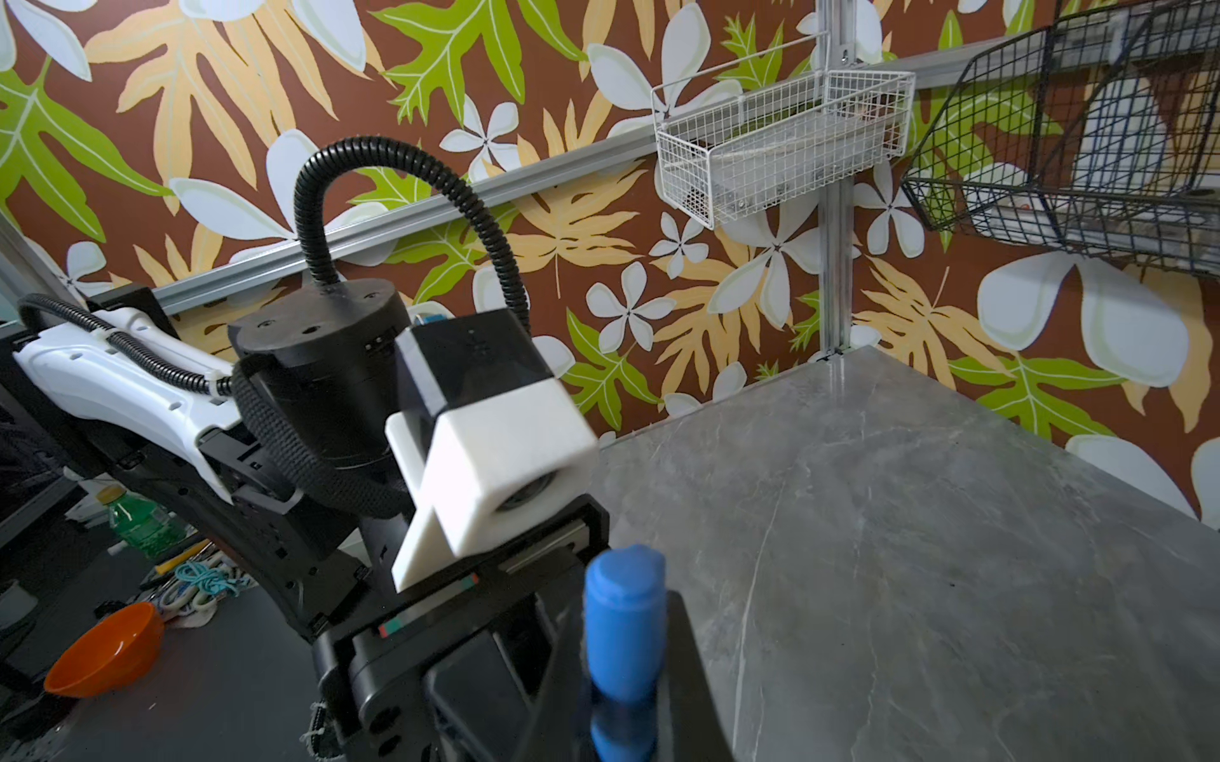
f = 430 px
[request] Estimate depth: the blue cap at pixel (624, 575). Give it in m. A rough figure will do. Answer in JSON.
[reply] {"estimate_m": 0.06}
